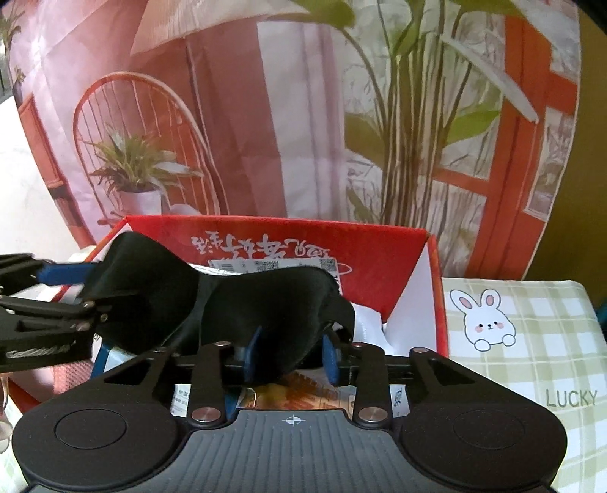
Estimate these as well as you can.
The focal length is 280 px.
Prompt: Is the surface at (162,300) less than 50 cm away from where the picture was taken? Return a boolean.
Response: True

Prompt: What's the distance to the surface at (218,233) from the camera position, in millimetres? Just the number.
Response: 253

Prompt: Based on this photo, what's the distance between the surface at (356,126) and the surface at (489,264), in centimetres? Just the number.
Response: 27.4

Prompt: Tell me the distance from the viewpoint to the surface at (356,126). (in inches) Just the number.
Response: 12.1

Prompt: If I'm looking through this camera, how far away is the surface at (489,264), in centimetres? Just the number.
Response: 34.3

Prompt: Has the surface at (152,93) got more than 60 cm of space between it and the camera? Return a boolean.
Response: False

